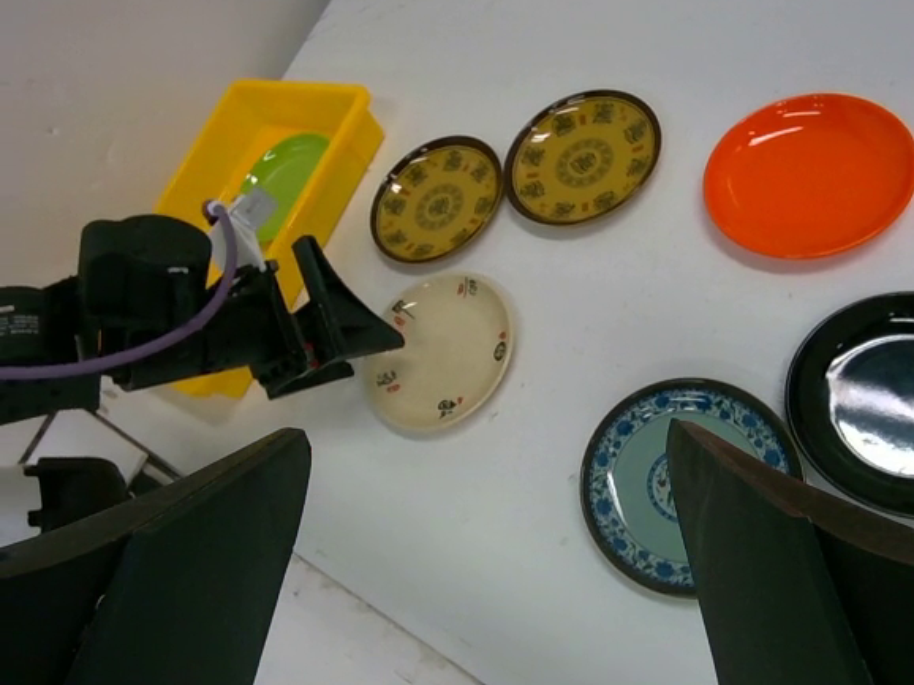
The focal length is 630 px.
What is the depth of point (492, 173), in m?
0.616
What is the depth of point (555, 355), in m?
0.521
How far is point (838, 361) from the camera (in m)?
0.426
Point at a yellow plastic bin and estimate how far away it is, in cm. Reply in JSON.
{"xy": [258, 114], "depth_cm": 80.0}
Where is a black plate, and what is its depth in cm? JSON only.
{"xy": [897, 383], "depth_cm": 40.7}
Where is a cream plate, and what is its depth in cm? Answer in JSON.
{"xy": [427, 385], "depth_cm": 55.8}
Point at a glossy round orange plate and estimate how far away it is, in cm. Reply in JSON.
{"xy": [813, 174], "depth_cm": 48.6}
